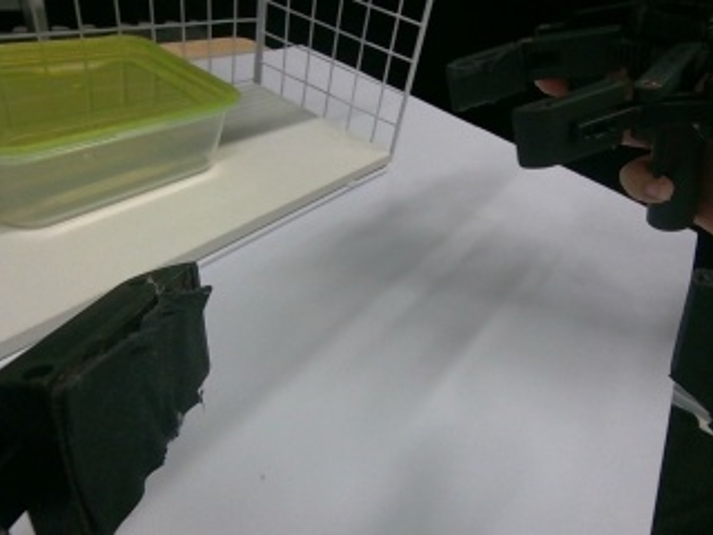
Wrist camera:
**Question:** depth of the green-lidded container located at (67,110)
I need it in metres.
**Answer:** roughly 0.326 metres

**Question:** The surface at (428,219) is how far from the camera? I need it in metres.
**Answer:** roughly 0.361 metres

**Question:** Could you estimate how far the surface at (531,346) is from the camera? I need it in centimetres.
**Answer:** roughly 27.6 centimetres

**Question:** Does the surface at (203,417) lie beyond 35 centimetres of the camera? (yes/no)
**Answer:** no

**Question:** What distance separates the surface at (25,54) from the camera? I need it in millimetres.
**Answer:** roughly 298 millimetres

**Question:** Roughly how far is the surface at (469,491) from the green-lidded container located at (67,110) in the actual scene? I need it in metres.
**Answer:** roughly 0.331 metres

